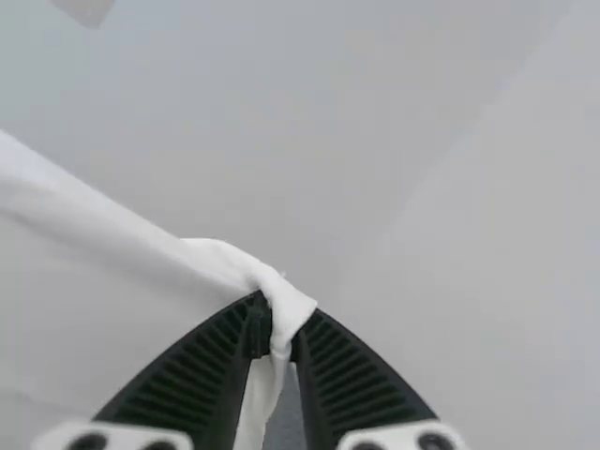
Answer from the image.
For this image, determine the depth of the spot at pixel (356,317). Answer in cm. Its depth is about 29.7 cm.
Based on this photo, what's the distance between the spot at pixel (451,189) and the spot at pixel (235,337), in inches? I'd say 9.0 in.
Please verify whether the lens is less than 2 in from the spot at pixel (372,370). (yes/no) No
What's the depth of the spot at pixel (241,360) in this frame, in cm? Around 10.3 cm.
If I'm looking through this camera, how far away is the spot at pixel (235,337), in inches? It's 4.3 in away.
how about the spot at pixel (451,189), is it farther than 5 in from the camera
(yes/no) Yes
